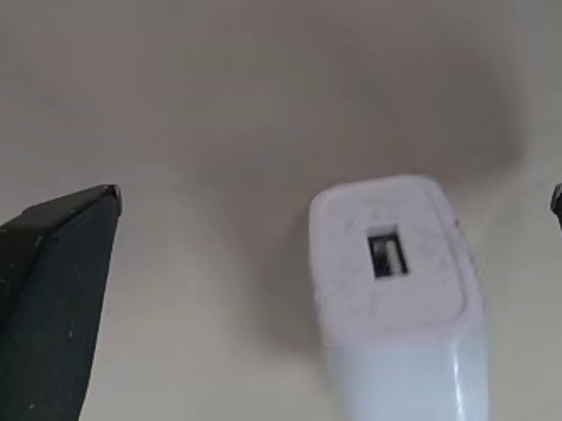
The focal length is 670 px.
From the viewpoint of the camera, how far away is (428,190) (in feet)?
0.331

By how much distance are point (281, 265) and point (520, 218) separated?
0.043 m

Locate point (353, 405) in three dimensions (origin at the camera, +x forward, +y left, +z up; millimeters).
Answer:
(97, -10, -27)

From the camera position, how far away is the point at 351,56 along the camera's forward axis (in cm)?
10.0

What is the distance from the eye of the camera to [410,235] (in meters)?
0.097

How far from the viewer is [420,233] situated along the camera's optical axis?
0.317ft

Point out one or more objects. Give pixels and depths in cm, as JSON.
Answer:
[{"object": "white charger", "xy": [401, 343], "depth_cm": 8.9}]

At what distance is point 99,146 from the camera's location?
10.7 cm

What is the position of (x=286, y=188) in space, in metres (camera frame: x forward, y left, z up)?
(0.112, -0.001, 0.004)

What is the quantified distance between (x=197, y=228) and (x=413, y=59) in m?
0.046

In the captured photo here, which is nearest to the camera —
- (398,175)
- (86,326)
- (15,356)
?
(15,356)

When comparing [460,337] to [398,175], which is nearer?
[460,337]

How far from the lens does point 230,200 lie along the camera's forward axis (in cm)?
11.3

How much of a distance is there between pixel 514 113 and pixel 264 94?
40 millimetres

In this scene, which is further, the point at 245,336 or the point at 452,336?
the point at 245,336

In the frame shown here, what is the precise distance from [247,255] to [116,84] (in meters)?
0.038

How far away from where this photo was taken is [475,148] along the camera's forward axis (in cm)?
11.0

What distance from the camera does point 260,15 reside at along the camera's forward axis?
0.315 ft
